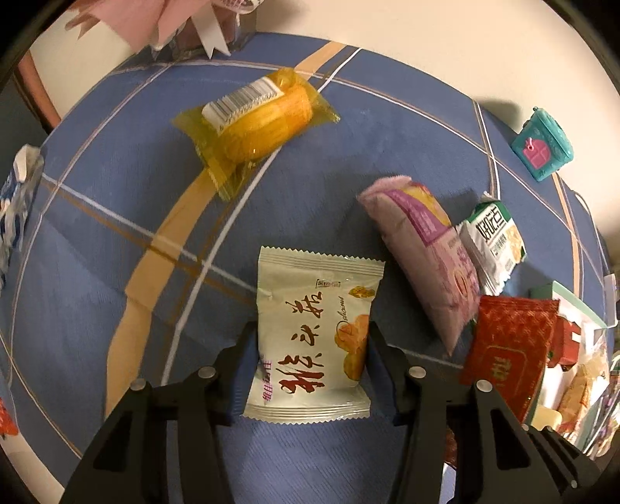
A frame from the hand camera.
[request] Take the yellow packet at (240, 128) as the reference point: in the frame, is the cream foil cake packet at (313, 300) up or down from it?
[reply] down
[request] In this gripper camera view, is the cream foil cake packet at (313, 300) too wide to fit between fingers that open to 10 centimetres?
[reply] no
